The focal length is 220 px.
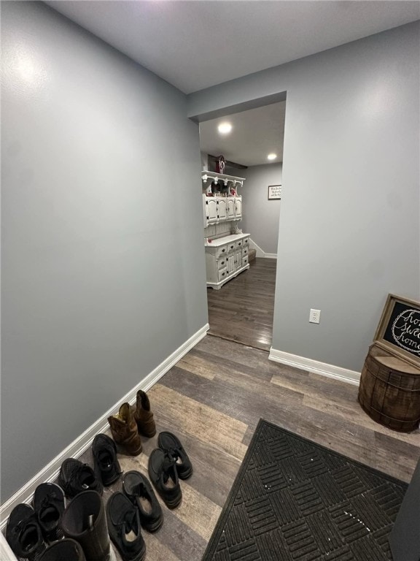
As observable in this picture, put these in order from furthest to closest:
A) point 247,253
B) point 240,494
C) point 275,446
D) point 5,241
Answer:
point 247,253, point 275,446, point 240,494, point 5,241

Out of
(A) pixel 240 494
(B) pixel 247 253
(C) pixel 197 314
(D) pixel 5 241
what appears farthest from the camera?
(B) pixel 247 253

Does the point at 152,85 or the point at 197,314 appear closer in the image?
the point at 152,85

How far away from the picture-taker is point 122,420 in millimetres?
1341

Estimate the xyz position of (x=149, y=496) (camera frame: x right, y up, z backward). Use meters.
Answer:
(-0.30, -1.06, -1.09)

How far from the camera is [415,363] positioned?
1346mm

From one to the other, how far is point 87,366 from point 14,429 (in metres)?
0.39

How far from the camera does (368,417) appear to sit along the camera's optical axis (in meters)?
1.52

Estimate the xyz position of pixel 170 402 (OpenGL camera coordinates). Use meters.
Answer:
(-0.30, -0.93, -1.69)

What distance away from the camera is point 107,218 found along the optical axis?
1346 millimetres

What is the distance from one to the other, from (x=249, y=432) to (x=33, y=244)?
164cm

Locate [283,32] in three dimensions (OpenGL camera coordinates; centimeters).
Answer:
(40, 136, -121)

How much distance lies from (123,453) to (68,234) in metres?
1.33

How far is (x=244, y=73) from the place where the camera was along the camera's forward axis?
1582 mm

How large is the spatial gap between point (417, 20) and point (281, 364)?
237 centimetres

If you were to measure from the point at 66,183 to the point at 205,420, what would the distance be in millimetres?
1670

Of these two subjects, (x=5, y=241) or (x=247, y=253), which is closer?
(x=5, y=241)

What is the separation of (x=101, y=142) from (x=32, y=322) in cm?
104

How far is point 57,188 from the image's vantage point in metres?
1.09

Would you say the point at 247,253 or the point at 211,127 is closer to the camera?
the point at 211,127

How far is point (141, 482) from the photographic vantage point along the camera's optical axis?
1.13 metres

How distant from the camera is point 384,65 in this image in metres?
1.27

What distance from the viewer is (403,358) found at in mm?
1401
